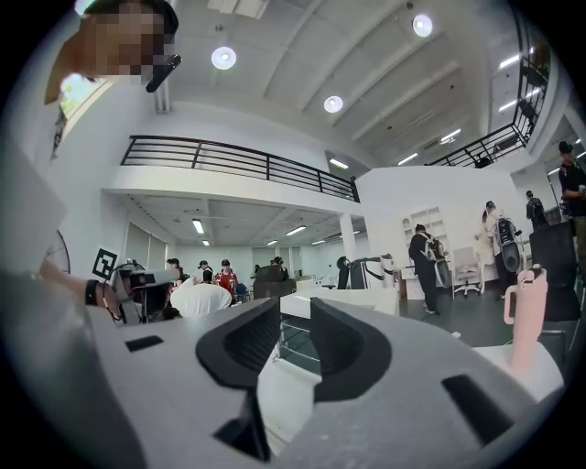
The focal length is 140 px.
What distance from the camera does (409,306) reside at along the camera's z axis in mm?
2018

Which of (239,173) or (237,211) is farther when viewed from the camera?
(237,211)

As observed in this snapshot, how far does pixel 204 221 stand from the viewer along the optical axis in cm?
378.3

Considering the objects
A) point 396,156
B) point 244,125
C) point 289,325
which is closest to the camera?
point 289,325

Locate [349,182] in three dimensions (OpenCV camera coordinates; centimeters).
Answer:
(200.3, -171.1, 463.8)

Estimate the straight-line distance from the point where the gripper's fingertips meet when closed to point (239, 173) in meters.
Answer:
3.143

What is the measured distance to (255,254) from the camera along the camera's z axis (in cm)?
679.0

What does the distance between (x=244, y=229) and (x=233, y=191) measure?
293.0cm

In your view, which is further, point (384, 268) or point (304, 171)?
point (304, 171)

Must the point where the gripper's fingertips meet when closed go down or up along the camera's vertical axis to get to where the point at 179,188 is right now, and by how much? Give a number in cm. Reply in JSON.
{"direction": "up", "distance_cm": 76.4}

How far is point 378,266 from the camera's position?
8.642 ft

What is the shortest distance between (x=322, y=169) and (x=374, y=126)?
310.6cm

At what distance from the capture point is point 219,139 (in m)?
2.709

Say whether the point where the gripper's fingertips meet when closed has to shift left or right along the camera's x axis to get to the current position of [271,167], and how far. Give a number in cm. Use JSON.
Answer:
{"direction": "left", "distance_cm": 54.3}

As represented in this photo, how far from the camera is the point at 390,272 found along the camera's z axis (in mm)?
2841

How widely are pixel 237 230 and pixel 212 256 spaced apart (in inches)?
93.99

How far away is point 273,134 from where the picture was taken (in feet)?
11.633

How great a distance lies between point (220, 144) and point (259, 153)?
94.0 cm

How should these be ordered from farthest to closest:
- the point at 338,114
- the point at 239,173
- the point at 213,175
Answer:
the point at 338,114 → the point at 239,173 → the point at 213,175

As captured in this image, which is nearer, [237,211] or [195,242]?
[237,211]

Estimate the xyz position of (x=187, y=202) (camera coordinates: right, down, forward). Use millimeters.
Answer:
(-2527, -640, 2744)

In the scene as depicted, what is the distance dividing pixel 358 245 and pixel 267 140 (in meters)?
5.576

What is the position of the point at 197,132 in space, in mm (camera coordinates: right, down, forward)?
(-2308, -2331, 2461)

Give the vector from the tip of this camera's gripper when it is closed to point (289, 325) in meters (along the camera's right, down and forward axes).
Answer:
(-0.008, 0.293, 0.331)

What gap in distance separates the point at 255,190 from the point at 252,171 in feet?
1.999

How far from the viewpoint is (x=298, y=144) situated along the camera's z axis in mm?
3950

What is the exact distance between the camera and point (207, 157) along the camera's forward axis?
2372 millimetres
